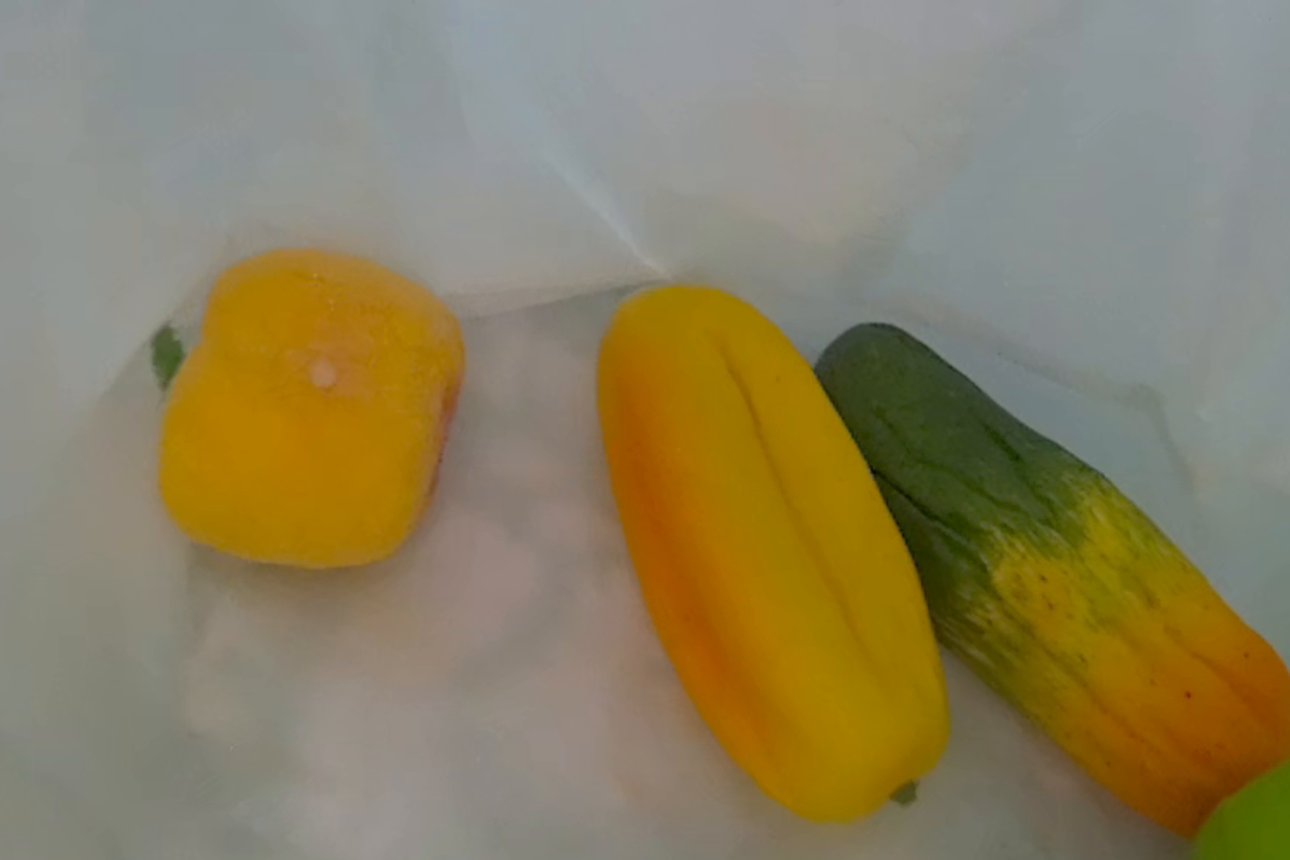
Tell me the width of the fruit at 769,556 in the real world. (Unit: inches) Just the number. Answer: 2.1
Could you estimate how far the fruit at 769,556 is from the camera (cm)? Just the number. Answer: 23.8
